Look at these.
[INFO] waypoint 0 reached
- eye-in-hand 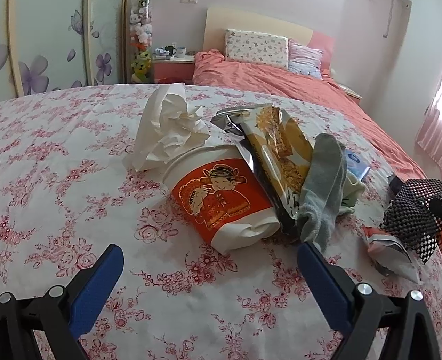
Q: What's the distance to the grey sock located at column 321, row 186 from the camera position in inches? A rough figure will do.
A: About 7 inches from the camera.
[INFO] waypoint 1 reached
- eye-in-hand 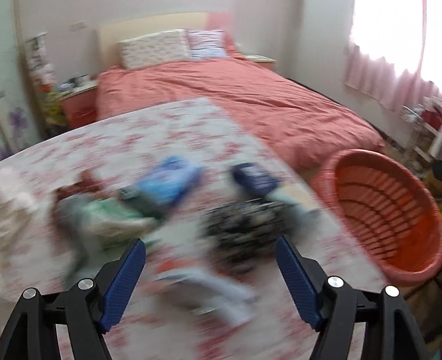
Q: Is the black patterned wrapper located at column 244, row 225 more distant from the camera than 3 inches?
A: Yes
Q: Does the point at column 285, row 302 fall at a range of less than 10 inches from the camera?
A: Yes
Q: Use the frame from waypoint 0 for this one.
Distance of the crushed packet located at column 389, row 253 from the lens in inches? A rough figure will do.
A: It's about 6 inches away.
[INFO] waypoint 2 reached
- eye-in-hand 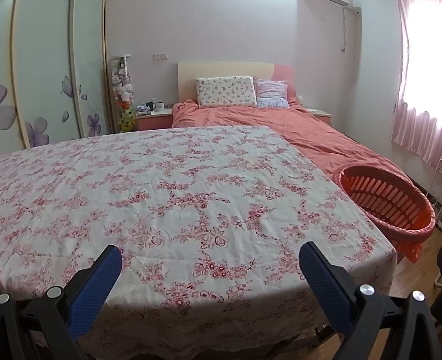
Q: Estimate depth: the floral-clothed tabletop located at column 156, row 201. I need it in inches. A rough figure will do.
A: The floral-clothed tabletop located at column 156, row 201 sits about 13 inches away.
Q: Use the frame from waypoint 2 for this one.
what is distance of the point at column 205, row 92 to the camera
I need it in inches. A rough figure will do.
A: Around 88 inches.
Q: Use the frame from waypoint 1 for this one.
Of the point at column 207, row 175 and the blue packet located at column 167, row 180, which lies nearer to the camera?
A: The nearer one is the blue packet located at column 167, row 180.
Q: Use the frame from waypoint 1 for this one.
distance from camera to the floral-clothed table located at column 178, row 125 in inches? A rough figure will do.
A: 15 inches, roughly.
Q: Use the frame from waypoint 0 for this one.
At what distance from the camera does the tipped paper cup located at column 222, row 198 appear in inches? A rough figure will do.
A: It's 6 inches away.
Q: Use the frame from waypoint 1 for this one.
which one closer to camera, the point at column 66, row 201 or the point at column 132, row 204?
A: I'd say the point at column 66, row 201.
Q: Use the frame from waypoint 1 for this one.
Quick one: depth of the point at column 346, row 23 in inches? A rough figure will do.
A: It's about 69 inches away.
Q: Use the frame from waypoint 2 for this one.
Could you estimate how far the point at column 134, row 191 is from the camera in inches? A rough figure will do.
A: Looks like 13 inches.
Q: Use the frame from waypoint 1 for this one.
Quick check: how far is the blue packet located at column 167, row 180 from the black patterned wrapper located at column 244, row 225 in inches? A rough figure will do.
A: My estimate is 4 inches.
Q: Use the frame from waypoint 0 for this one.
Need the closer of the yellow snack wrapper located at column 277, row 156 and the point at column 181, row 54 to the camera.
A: The yellow snack wrapper located at column 277, row 156 is nearer the lens.
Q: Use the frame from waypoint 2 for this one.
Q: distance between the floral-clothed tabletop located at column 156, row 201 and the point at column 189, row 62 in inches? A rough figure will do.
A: 95 inches or so.
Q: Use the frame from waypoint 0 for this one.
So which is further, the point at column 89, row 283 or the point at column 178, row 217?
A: The point at column 178, row 217 sits farther back.
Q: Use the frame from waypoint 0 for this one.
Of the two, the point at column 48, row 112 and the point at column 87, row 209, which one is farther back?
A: The point at column 48, row 112 lies farther out.
